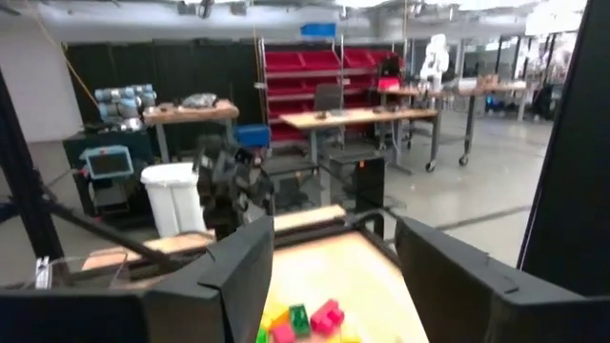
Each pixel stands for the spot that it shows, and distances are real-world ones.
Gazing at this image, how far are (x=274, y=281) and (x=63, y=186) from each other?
11.562 feet

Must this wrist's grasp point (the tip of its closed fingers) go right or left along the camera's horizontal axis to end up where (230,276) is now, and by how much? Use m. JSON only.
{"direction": "left", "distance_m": 0.026}

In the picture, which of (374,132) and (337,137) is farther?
(374,132)

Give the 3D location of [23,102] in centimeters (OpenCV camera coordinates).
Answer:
(-360.6, -90.3, 390.9)

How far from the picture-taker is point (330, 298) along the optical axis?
650mm

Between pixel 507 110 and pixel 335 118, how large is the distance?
3.28 metres

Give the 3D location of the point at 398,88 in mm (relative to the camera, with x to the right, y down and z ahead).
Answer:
(1150, -1045, 3795)

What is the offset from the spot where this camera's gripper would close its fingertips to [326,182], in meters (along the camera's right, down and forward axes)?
(0.192, 0.073, 2.884)

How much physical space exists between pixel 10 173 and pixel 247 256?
2.403 ft

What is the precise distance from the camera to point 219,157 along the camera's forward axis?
1.905 feet

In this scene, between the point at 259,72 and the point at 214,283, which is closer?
the point at 214,283

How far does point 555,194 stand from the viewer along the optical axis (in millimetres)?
1227

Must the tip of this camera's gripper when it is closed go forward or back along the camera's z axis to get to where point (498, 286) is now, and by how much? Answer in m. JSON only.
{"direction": "back", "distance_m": 0.049}

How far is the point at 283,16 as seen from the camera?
4.31 meters

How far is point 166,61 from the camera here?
3643mm

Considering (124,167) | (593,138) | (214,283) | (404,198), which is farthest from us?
(404,198)

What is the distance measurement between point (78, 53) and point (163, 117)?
201.2cm

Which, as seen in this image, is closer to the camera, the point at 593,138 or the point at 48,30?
the point at 593,138

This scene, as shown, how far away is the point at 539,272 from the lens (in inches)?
53.19

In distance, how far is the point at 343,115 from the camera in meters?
3.34

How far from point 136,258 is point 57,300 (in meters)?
0.86

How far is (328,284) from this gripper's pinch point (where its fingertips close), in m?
0.62

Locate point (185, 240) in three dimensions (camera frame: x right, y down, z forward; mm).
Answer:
(-343, 193, 880)

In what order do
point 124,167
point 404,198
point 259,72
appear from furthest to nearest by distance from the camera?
point 259,72 > point 404,198 > point 124,167

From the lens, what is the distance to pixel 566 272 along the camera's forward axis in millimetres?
1224

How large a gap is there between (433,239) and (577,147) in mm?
1409

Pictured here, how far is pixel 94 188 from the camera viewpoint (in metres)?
2.51
